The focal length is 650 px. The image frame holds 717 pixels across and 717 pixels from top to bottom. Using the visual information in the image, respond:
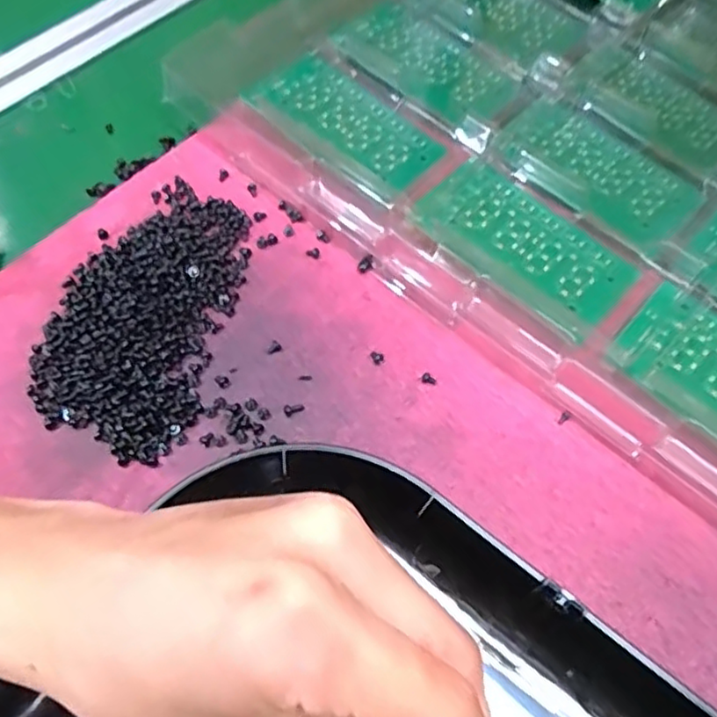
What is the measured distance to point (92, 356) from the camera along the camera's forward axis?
0.286m

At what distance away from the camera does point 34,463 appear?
0.271 metres

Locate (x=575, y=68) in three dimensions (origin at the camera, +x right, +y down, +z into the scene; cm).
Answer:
(12.7, -17.0, 37.9)

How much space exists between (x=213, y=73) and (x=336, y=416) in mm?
211

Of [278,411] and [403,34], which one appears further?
[403,34]

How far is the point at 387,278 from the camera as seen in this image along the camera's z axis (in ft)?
1.043

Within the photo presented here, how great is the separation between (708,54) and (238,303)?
0.329m

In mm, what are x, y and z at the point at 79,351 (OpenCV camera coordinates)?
(-124, -3, 288)

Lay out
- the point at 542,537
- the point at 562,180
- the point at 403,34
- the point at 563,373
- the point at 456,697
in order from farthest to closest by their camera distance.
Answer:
the point at 403,34, the point at 562,180, the point at 563,373, the point at 542,537, the point at 456,697

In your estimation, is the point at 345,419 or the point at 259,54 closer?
the point at 345,419

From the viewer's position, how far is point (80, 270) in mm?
311

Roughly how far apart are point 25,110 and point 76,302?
0.149 metres

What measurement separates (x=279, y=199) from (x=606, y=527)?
0.221m

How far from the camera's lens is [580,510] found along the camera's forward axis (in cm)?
26.9

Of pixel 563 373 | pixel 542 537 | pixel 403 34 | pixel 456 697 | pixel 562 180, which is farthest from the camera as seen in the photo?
pixel 403 34

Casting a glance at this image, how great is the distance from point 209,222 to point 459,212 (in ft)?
0.414

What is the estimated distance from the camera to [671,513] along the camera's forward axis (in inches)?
10.56

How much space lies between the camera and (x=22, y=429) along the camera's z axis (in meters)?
0.277

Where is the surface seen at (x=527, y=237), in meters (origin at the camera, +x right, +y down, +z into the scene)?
(0.084, -0.060, 0.321)

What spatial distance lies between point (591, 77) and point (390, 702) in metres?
0.360

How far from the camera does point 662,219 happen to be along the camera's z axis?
1.090ft

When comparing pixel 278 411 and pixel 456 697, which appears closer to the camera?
pixel 456 697

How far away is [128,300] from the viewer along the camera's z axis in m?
0.294
